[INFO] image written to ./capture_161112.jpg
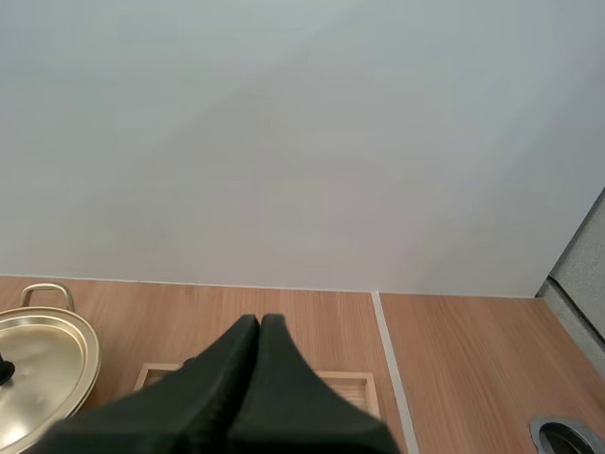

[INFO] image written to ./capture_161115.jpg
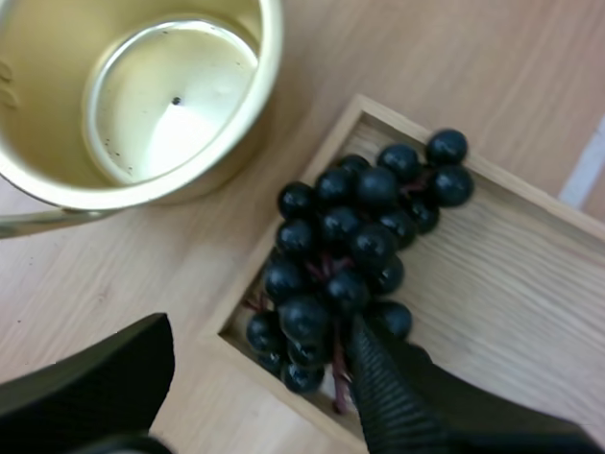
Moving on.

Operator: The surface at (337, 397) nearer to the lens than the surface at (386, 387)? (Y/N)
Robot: N
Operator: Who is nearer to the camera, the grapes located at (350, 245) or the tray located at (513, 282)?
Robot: Pretty sure it's the grapes.
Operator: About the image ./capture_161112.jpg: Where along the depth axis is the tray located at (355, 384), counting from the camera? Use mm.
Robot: Roughly 422 mm from the viewpoint.
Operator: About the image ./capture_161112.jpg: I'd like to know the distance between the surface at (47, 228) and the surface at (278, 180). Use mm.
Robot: Roughly 314 mm.
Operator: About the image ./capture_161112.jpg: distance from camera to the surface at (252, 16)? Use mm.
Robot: Roughly 350 mm.
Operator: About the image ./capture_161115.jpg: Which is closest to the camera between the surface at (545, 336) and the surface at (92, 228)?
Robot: That's the surface at (545, 336).
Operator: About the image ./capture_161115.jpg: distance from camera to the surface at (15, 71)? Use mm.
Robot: I'd say 204 mm.
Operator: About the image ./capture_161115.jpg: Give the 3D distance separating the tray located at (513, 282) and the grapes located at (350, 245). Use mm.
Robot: It comes to 98 mm.
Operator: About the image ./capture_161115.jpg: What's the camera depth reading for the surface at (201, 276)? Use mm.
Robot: 228 mm.
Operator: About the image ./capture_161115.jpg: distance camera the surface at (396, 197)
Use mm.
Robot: Maybe 168 mm.
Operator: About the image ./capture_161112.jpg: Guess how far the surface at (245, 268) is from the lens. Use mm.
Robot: 532 mm or so.
